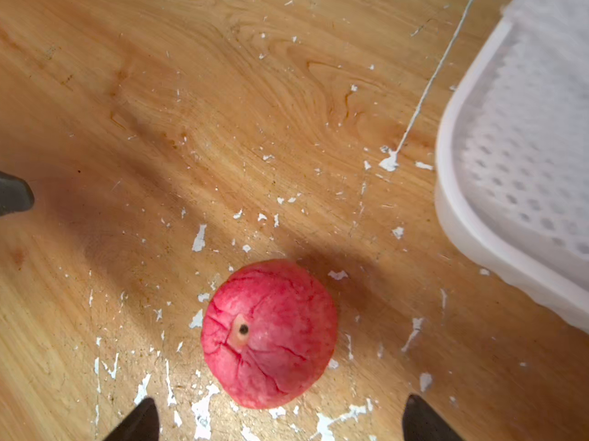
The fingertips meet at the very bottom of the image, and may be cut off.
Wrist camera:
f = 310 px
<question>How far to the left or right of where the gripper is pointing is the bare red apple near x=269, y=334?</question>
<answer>left by 0.7 cm</answer>
